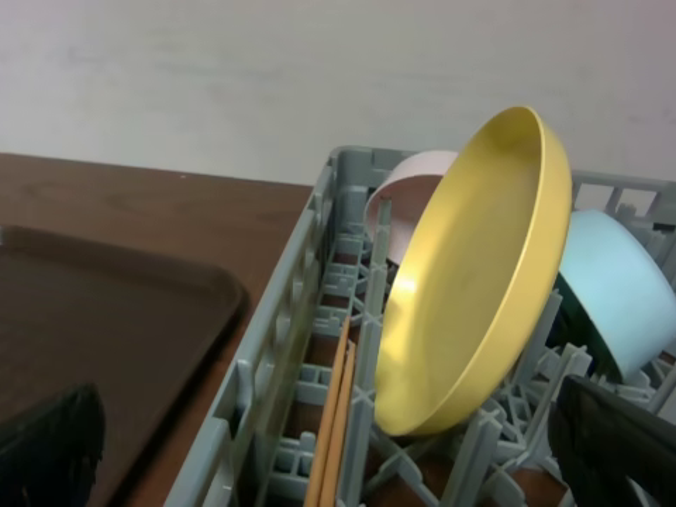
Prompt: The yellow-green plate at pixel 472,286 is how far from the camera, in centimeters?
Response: approximately 26.9 cm

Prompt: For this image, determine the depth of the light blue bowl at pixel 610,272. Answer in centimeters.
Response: approximately 26.6 cm

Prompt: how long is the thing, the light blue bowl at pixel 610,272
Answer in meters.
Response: approximately 0.097 m

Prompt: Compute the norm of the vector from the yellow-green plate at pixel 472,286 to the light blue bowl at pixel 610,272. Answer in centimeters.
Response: approximately 8.1 cm

